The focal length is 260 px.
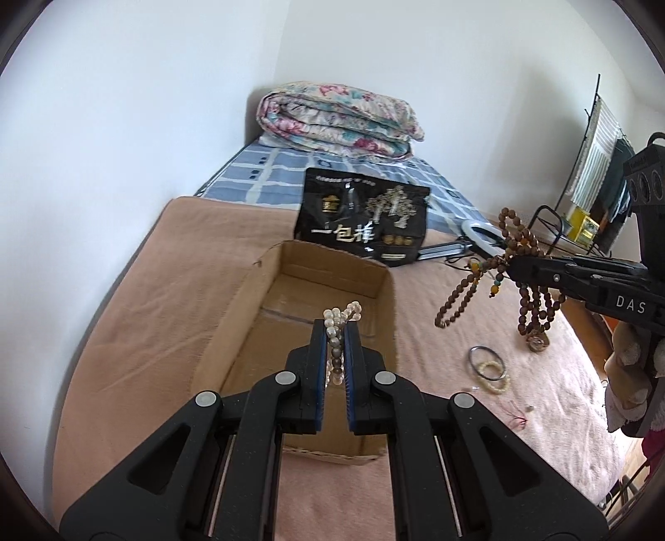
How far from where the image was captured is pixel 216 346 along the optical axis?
21.7cm

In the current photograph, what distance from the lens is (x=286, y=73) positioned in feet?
3.805

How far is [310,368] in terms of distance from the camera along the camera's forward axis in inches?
3.42

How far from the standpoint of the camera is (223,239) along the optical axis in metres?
0.424

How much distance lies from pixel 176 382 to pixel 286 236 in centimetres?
31.9

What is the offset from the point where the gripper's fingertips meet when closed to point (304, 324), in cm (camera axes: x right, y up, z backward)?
(-3.6, -4.4, -18.7)

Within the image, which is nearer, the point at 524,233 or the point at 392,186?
the point at 524,233

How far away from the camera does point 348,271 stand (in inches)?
14.42

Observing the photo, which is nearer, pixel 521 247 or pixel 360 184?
pixel 521 247

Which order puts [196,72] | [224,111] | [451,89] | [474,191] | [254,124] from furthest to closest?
[474,191] → [451,89] → [254,124] → [224,111] → [196,72]

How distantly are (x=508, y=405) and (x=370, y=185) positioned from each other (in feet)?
1.328

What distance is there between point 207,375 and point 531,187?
2.433 meters

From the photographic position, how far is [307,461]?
7.42 inches

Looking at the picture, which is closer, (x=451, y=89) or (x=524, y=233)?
(x=524, y=233)

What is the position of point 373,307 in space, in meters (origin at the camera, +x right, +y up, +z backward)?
(0.059, -0.065, -0.364)

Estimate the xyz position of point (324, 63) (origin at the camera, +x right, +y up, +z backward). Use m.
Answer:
(-0.047, 1.126, -1.139)

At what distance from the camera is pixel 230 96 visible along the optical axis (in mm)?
650

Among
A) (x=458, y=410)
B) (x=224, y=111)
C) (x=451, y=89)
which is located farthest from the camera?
(x=451, y=89)

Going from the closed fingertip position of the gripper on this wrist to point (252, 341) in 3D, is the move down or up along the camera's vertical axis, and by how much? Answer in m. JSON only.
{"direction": "down", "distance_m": 0.058}

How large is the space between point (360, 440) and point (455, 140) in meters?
1.783

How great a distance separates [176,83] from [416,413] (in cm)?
58.0

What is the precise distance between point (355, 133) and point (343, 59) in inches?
23.98

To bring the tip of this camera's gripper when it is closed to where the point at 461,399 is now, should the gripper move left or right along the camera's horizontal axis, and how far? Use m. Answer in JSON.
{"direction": "right", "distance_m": 0.040}

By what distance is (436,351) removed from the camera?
1.068ft

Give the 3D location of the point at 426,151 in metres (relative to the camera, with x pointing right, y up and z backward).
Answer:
(0.623, 0.732, -1.510)

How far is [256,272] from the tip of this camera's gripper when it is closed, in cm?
20.0

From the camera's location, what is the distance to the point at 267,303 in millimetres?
328
